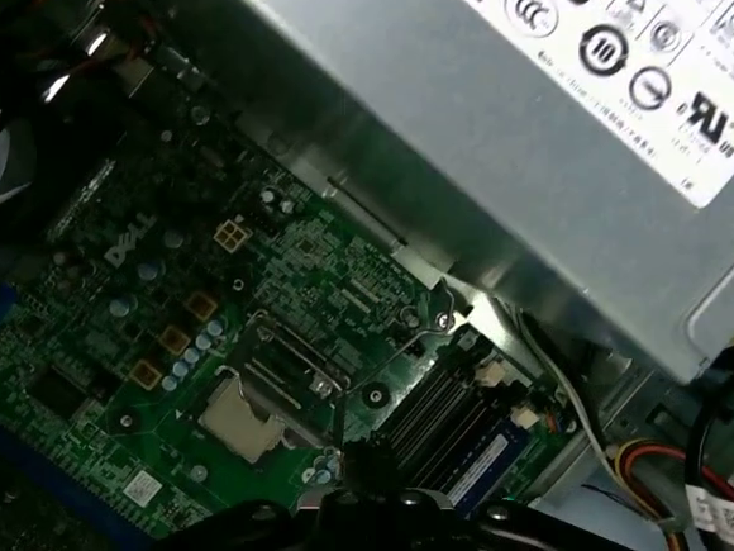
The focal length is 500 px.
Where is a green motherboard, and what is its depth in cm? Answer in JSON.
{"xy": [185, 342], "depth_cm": 20.0}
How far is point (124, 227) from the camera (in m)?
0.20
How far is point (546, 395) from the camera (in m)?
0.21
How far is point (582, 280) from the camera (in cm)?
6.9
